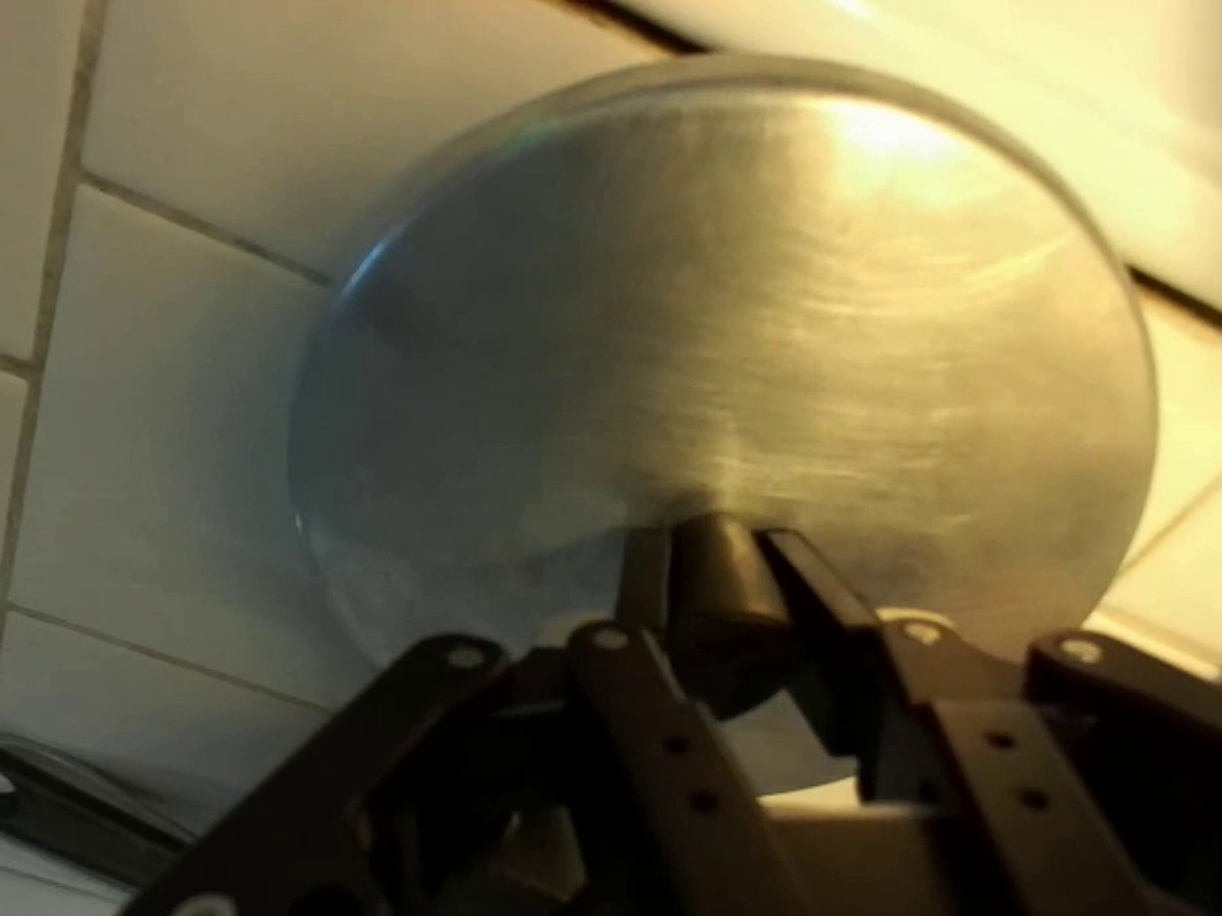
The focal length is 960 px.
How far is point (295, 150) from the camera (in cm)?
16.3
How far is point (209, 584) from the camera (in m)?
0.220
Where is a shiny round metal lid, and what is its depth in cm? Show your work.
Pixel: (735, 293)
Opposite edges: (306, 359), (1148, 355)
Span in pixels = √((1148 − 306)² + (359 − 355)²) = 842 px
Real span ≈ 13.4 cm
Distance from the camera = focal length × real span / span in pixels = 960 × 13.4 / 842 = 15.3 cm
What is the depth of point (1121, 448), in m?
0.159
